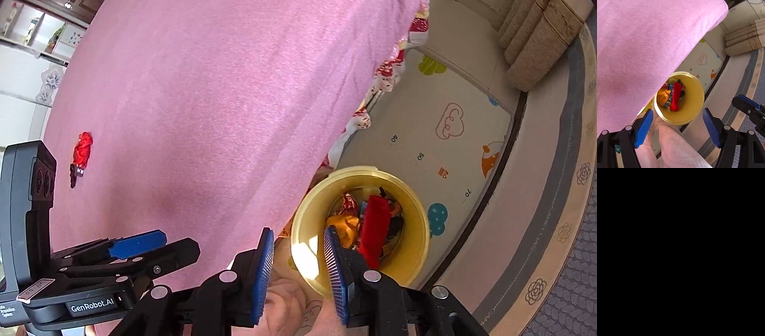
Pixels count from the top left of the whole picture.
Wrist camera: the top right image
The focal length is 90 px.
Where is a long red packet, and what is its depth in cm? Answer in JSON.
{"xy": [675, 97], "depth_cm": 62.5}
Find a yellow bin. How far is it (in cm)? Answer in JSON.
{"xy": [692, 106], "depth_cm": 57.7}
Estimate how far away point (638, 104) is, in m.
0.19
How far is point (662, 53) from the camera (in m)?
0.18
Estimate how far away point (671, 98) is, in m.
0.63
